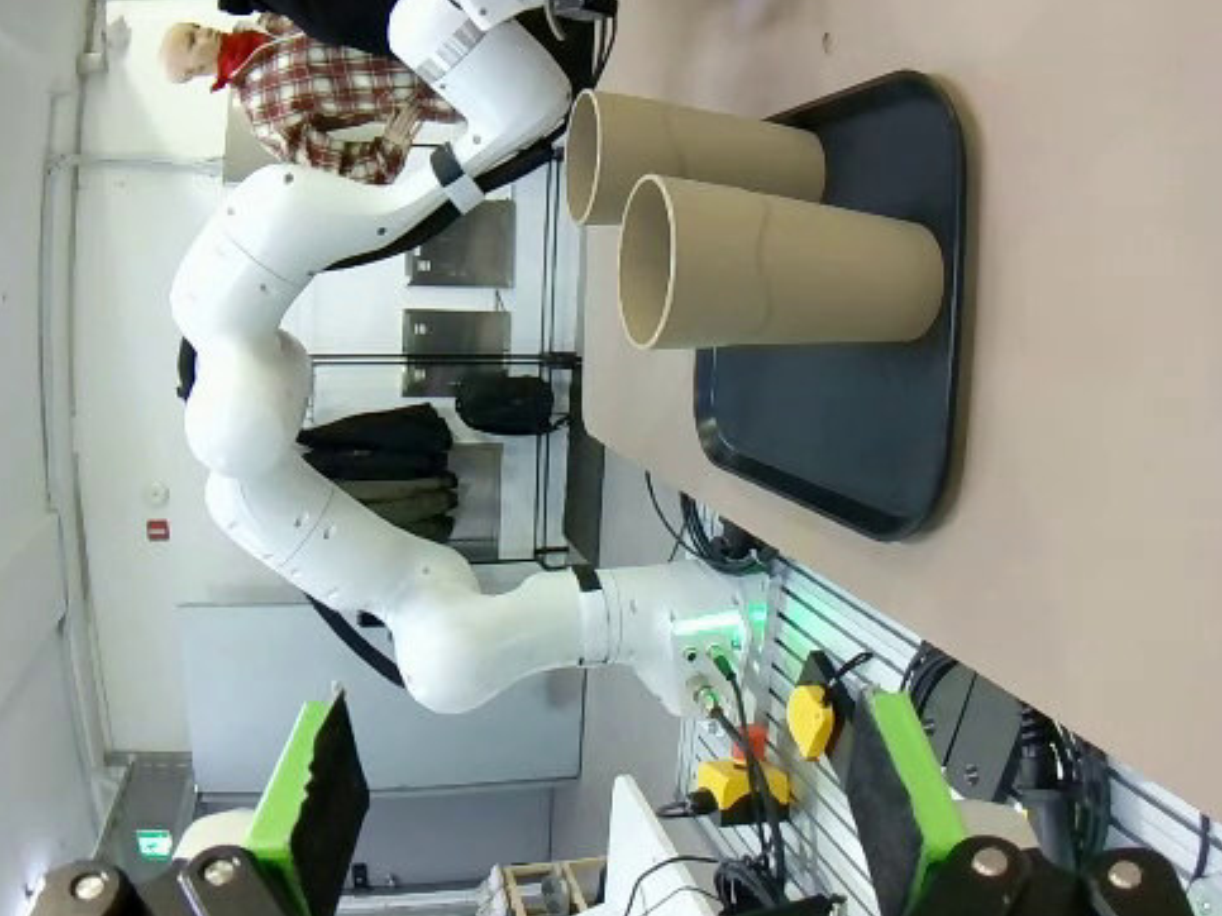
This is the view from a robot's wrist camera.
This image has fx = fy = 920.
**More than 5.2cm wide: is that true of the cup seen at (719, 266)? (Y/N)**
Y

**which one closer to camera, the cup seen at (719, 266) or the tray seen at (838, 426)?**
the cup

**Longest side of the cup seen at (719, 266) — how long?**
17cm

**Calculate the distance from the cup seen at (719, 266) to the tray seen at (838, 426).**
20cm

